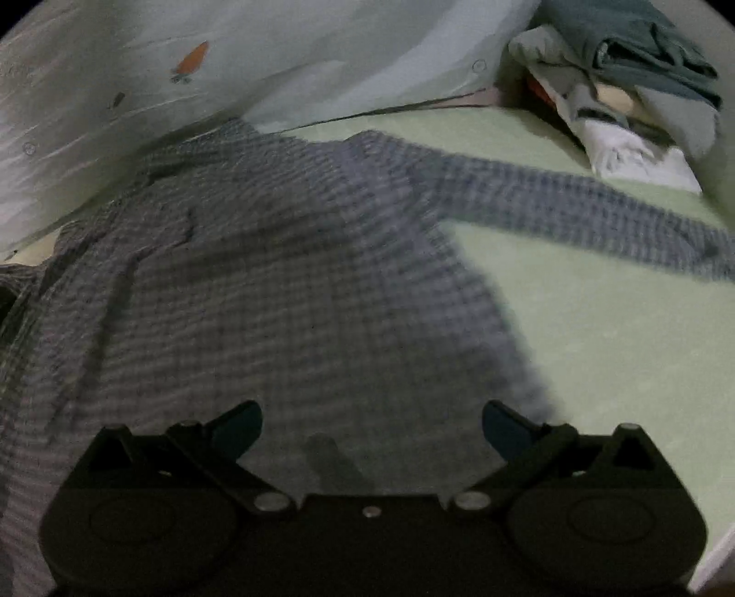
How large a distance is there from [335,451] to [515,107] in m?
0.671

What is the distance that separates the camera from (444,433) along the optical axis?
0.170 metres

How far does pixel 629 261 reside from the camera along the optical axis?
0.245 metres

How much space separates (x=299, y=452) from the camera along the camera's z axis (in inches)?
6.61

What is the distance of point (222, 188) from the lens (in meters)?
0.343

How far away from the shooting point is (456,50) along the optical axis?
413mm

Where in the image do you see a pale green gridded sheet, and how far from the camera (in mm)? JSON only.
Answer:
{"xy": [597, 349], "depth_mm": 194}

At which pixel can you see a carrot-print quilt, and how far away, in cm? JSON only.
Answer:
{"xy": [193, 60], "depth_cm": 30.6}

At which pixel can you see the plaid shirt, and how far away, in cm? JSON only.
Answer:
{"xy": [285, 285], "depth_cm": 24.9}

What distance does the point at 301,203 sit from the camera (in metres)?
0.294

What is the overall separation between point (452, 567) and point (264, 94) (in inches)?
21.26

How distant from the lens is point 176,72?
310 mm

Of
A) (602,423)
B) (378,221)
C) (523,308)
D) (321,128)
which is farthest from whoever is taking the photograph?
(321,128)

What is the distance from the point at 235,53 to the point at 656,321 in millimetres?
552

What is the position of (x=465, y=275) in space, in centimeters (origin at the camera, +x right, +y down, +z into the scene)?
(6.5, -3.1, 23.9)

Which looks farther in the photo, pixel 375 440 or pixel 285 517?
pixel 375 440

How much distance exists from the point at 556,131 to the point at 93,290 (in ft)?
2.234

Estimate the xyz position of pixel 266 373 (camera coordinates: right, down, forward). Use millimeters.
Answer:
(-67, 34, 201)

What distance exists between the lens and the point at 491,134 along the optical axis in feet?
1.415

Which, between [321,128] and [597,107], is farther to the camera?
[321,128]
